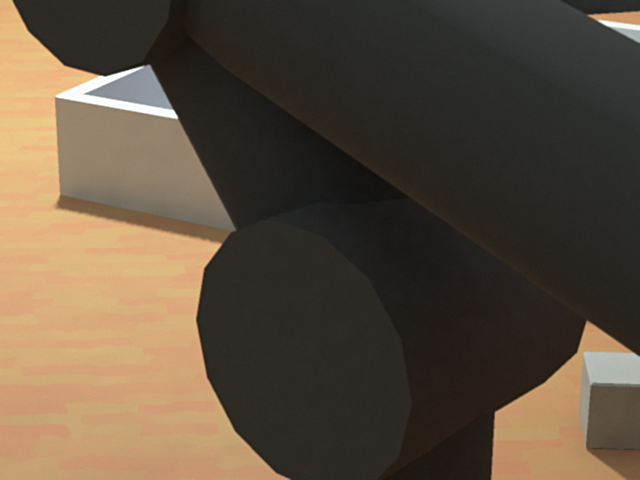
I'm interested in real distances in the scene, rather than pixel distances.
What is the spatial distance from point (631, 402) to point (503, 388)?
0.236 m

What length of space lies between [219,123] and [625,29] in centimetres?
80.4

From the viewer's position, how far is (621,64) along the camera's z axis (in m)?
0.503

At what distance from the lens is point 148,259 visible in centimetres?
110.9

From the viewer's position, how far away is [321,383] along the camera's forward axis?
2.039ft

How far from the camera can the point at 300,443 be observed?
0.639 metres

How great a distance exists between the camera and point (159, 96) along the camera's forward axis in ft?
4.237

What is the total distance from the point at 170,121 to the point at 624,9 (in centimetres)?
32.9

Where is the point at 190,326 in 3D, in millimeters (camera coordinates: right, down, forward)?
(-79, 53, 1012)

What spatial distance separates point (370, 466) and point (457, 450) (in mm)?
51

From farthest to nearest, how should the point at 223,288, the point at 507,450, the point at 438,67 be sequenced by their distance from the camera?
the point at 507,450 → the point at 223,288 → the point at 438,67

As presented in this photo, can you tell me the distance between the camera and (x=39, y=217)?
3.864 ft

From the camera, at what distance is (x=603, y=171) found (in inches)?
19.00

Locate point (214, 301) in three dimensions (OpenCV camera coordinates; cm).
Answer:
(-4.1, 2.4, 64.9)

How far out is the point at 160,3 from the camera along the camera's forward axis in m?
0.622

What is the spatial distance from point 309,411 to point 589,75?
191mm

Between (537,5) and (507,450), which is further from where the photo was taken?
(507,450)

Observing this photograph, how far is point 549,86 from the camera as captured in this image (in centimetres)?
50.4

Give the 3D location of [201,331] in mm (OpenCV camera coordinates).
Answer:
(-47, 36, 659)

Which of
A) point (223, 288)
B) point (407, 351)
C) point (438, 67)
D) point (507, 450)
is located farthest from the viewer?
point (507, 450)

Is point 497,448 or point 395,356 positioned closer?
point 395,356

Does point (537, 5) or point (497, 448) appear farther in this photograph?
point (497, 448)

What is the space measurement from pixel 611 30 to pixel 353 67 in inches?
3.40
